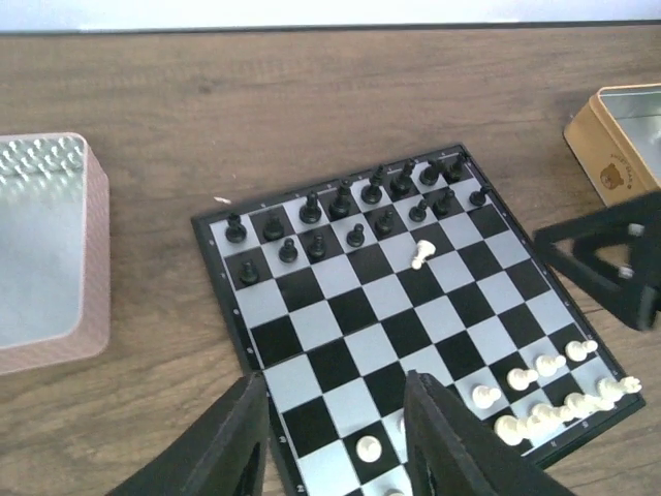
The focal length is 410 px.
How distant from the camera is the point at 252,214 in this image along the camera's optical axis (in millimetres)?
347

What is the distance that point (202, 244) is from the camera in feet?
1.091

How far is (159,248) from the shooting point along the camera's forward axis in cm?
33.9

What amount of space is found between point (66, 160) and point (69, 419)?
0.210m

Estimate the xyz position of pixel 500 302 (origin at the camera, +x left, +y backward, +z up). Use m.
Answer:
(-0.140, -0.340, -0.043)

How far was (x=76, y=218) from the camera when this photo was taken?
339mm

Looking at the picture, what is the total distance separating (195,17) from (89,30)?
0.123 m

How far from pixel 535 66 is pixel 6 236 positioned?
2.012ft

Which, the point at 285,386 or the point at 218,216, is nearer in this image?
the point at 285,386

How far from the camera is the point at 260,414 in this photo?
0.096m

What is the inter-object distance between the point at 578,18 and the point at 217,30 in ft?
1.799

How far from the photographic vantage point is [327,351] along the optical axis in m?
0.302

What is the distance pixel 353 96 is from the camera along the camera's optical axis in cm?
45.5

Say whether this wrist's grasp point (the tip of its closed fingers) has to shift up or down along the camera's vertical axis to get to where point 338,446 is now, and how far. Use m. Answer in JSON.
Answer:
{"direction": "down", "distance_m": 0.098}

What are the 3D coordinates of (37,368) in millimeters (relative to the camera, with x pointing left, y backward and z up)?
(211, -285, -83)

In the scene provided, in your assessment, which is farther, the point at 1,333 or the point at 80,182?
the point at 80,182

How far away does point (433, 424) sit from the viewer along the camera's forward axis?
74 millimetres

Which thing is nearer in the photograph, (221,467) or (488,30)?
(221,467)

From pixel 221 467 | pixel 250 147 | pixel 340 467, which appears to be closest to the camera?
pixel 221 467

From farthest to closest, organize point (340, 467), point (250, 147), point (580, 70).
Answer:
point (580, 70), point (250, 147), point (340, 467)

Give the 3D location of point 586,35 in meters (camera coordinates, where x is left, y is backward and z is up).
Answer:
(-0.363, -0.578, 0.312)

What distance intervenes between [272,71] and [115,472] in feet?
1.332

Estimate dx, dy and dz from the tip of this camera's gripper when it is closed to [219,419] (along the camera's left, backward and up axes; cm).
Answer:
(2.1, 2.4, 0.5)

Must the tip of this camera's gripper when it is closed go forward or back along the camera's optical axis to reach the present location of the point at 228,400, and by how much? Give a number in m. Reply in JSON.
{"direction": "back", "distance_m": 0.017}

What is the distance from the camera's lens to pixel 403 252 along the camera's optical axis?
0.350 m

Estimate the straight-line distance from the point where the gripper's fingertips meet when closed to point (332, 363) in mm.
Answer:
209

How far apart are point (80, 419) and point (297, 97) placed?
35.6cm
